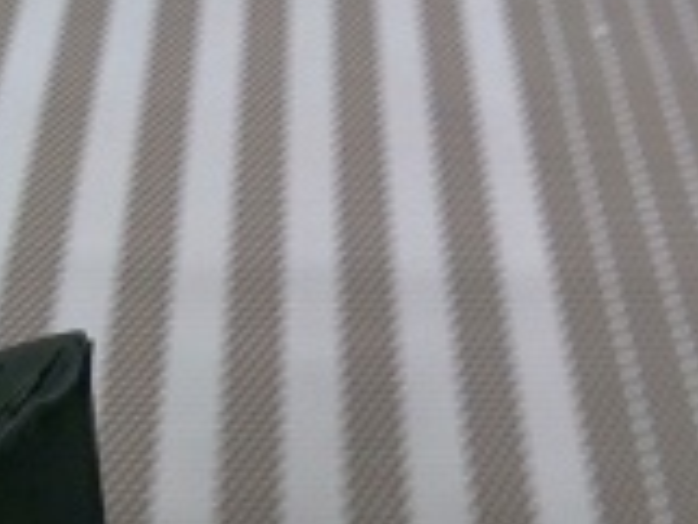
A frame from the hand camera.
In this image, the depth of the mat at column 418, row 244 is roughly 202 millimeters.
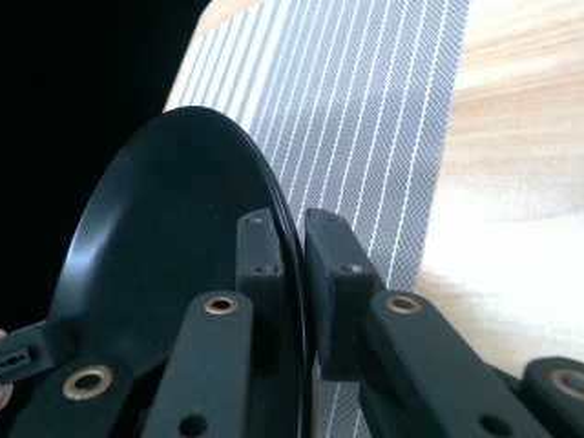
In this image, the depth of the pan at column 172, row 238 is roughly 187 millimeters.
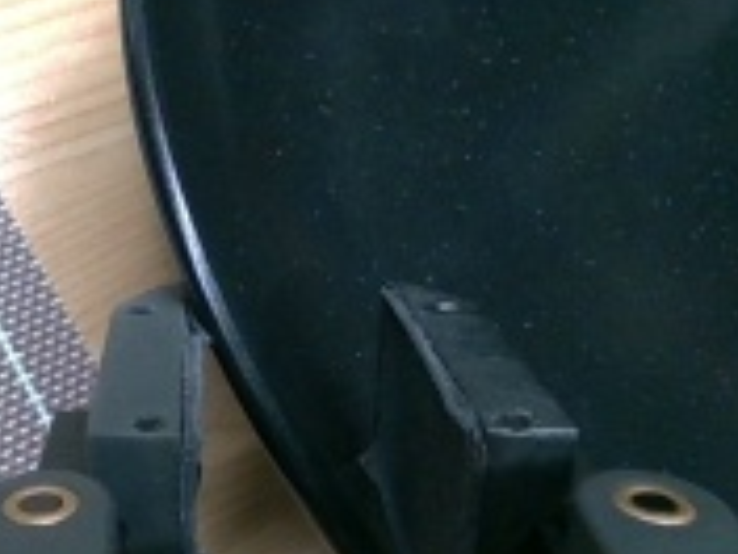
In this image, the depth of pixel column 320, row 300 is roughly 136 millimeters.
